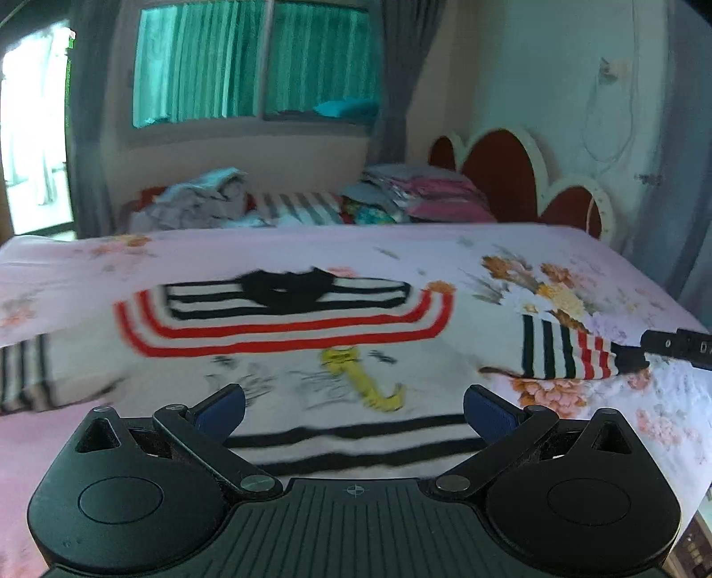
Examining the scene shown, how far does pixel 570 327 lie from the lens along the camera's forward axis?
531 mm

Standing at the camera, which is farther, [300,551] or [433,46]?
[433,46]

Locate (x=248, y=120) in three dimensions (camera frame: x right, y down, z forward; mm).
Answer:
(-664, -1126, 1701)

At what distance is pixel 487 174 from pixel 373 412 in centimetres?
167.6

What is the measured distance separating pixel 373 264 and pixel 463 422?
0.372 metres

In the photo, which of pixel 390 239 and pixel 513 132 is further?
pixel 513 132

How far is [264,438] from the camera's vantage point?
0.295m

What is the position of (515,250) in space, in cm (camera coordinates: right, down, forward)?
(40.2, -14.6, 78.3)

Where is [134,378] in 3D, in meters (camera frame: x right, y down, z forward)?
(-0.261, 0.083, 0.317)

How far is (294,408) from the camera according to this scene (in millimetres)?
333

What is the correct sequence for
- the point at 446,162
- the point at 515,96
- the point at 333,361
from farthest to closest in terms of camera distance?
the point at 446,162
the point at 515,96
the point at 333,361

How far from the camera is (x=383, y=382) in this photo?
37.8 cm

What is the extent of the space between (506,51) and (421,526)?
209.6cm

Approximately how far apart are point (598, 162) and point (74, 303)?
1.693m

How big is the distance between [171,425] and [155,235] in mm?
696

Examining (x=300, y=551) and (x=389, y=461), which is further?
(x=389, y=461)

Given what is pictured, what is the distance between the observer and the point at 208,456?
0.070 metres

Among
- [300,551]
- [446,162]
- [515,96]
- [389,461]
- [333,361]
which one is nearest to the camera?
[300,551]

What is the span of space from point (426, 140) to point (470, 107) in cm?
42.7

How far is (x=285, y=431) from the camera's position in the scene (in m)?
0.306

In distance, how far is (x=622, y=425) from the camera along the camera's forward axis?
2.90 inches

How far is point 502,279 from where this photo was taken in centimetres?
64.7

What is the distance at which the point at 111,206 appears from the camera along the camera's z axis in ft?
5.145
